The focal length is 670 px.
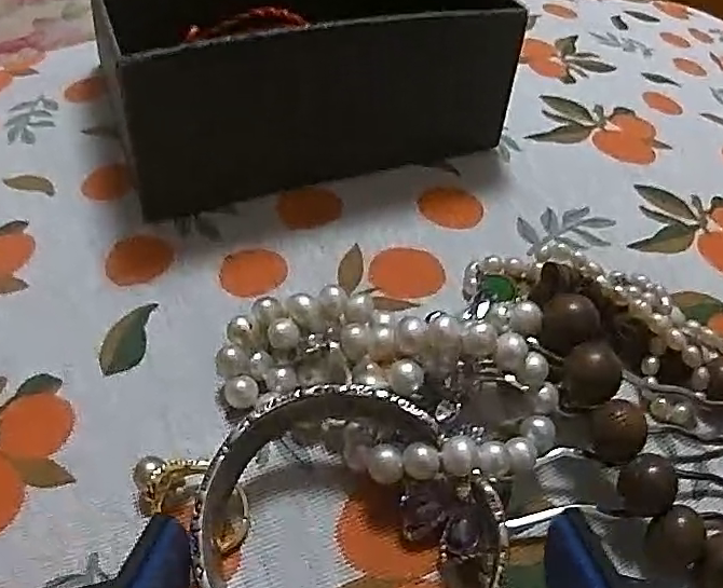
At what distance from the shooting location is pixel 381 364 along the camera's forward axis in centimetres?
14.2

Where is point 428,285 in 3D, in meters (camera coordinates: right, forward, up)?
(0.019, 0.186, 0.002)

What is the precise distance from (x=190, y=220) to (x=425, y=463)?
0.365 ft

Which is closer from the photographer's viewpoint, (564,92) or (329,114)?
(329,114)

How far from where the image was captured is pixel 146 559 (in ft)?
0.32

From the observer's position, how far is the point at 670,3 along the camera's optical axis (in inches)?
15.84

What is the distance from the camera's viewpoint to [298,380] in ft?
0.50

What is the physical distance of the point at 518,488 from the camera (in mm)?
142

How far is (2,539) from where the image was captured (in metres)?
0.12

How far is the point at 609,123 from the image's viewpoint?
10.38 inches

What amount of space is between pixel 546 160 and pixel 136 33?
0.18 metres

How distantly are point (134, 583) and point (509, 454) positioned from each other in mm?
78

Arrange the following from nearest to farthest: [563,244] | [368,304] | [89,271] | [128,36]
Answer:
[368,304] < [89,271] < [563,244] < [128,36]

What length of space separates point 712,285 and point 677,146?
0.291ft

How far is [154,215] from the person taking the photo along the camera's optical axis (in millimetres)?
194

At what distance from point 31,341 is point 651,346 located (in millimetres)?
163

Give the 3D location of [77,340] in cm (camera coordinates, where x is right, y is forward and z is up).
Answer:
(-7.5, 16.4, -1.1)

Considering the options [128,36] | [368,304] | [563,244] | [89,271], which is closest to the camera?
[368,304]

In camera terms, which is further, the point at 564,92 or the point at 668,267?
the point at 564,92

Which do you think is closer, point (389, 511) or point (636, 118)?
point (389, 511)

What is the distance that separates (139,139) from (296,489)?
0.10 meters

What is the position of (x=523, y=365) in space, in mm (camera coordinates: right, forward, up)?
(34, 134, -15)

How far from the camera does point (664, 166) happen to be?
0.804 ft
